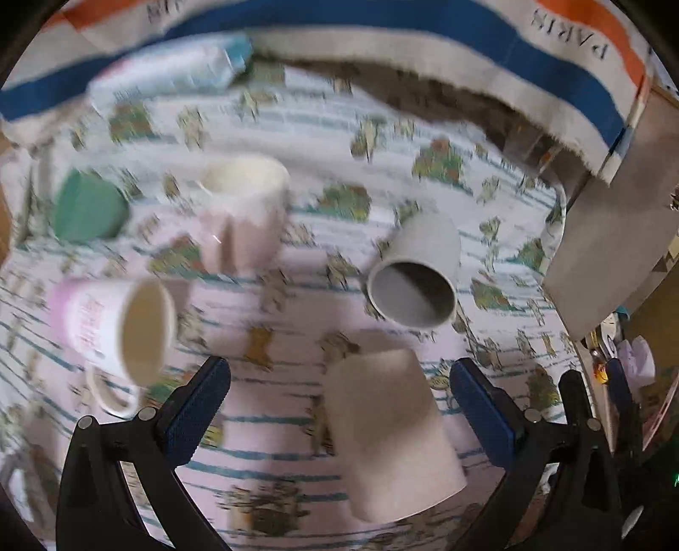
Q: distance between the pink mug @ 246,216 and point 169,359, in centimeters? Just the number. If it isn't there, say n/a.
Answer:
13.7
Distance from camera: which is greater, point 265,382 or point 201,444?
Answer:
point 265,382
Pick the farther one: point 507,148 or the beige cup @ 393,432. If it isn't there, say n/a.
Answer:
point 507,148
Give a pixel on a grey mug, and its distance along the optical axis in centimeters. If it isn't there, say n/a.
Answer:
414,274, 29.8 cm
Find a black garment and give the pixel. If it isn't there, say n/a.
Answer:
n/a
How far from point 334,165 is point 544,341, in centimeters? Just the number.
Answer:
38.6
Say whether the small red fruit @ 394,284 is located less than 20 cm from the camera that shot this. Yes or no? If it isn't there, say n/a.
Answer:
n/a
